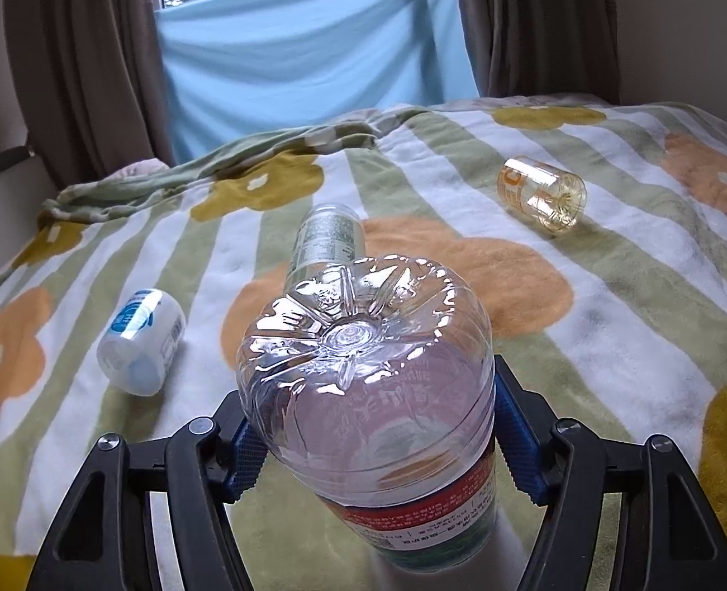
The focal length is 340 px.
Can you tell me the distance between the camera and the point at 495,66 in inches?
33.75

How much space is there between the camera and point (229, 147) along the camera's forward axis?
0.67 metres

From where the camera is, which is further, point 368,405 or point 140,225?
point 140,225

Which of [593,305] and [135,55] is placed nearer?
[593,305]

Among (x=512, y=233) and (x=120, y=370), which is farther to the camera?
(x=512, y=233)

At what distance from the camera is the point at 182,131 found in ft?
3.16

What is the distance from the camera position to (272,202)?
1.583ft

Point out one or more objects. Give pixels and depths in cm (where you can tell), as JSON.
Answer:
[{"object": "blanket", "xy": [637, 320], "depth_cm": 17.4}, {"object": "clear plastic cup", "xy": [366, 376]}]

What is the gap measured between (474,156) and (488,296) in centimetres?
29.8

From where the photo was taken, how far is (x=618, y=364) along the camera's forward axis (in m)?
0.15

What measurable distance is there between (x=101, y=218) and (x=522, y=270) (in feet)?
2.59

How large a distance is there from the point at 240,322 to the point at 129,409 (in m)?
0.12

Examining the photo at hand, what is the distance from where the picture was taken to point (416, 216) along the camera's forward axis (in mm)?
366

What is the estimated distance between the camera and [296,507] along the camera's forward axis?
0.15 meters

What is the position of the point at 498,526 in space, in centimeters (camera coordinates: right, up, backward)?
(5.6, -10.1, -11.6)

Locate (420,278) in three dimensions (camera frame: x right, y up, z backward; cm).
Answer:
(1.4, 0.4, -8.5)

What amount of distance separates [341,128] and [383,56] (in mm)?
590

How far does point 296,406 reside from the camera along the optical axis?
0.226 feet
